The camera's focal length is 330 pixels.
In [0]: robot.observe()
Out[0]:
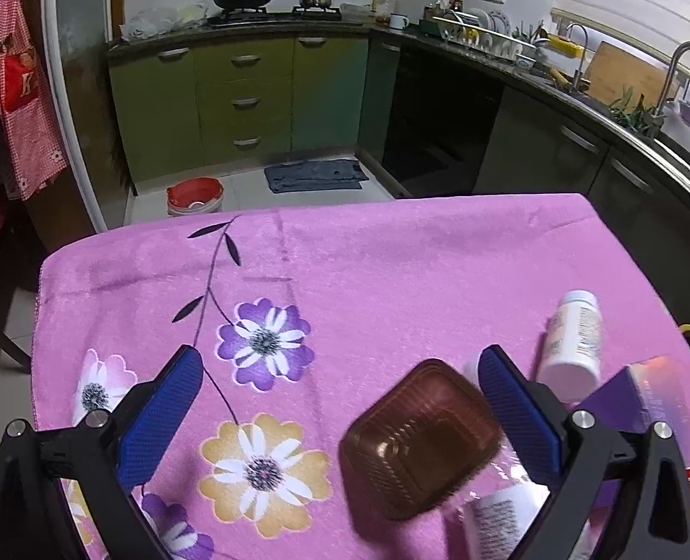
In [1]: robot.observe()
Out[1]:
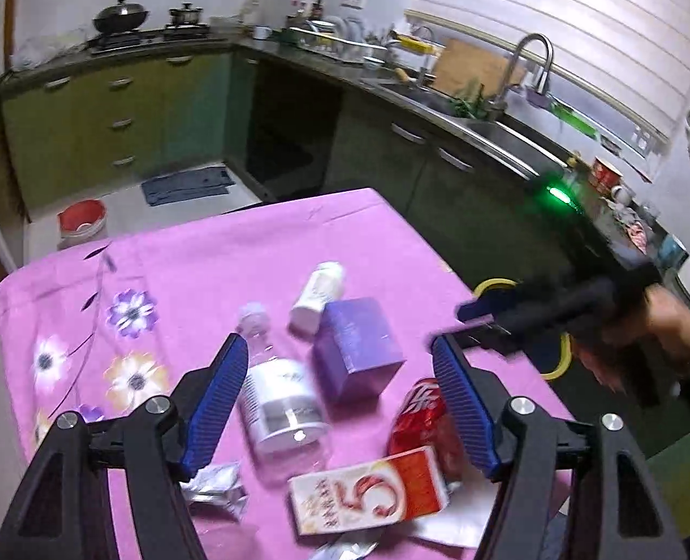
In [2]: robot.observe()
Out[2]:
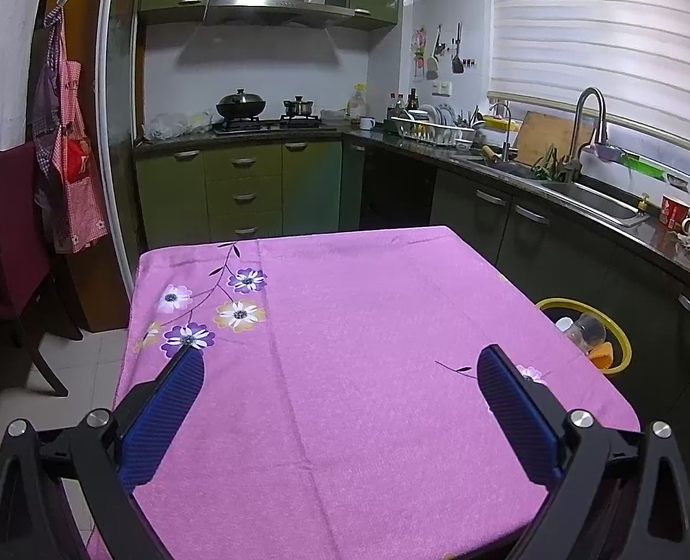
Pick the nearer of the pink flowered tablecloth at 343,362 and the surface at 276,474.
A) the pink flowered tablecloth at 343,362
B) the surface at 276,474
B
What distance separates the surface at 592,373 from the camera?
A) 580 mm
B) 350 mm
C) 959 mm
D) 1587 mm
B
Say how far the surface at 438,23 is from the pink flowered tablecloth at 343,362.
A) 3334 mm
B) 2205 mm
B
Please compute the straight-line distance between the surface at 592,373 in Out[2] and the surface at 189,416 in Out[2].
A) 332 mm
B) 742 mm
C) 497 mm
C
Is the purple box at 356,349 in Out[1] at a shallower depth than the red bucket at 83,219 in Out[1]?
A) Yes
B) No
A
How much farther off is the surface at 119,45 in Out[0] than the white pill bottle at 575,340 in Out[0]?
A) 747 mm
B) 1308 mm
A
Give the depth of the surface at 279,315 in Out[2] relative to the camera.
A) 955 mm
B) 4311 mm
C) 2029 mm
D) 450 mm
D
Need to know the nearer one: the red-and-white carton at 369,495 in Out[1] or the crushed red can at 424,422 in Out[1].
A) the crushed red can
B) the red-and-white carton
B
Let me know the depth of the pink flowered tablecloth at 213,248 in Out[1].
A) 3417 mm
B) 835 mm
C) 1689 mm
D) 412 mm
D
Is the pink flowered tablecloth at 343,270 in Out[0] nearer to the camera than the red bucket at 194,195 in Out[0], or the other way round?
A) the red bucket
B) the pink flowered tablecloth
B
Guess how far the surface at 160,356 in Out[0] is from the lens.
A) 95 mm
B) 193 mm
B
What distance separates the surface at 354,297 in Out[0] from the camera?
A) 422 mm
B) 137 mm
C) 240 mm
C
